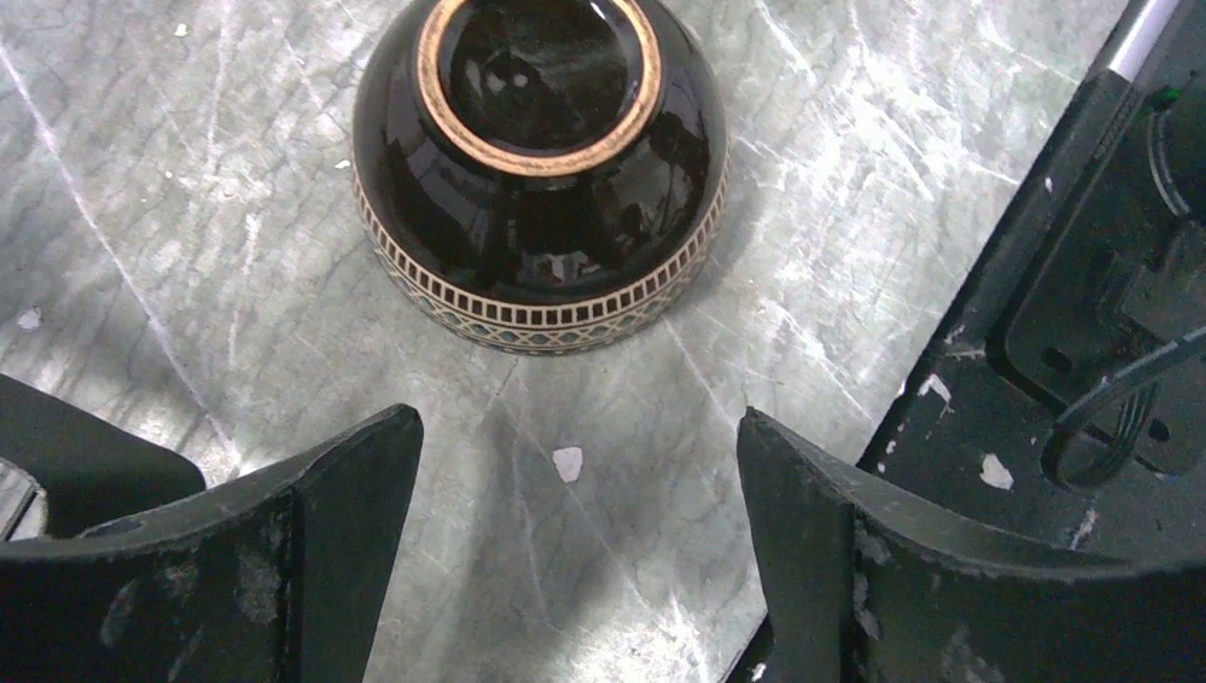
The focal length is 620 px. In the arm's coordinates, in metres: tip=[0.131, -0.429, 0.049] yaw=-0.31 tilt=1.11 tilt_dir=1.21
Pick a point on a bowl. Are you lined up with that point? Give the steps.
Bowl: at (542, 134)
Spot straight below the gripper: (569, 428)
Gap right in the picture: about -0.010 m
Gap up in the picture: about 0.060 m
Picture right, in the arm's axes = (cos(yaw), sin(yaw)) = (cos(-0.31), sin(-0.31)) = (0.952, -0.305)
Picture up, in the arm's axes = (-sin(yaw), cos(yaw)) = (0.305, 0.952)
Move = gap right * picture right + gap up * picture up = -0.010 * (0.952, -0.305) + 0.060 * (0.305, 0.952) = (0.009, 0.060) m
New position = tip + move = (0.131, -0.429) + (0.009, 0.060) = (0.140, -0.369) m
Length of the move = sqrt(0.009^2 + 0.060^2) = 0.061 m
Lined up (within 0.02 m)? 0.061 >= 0.02, so no
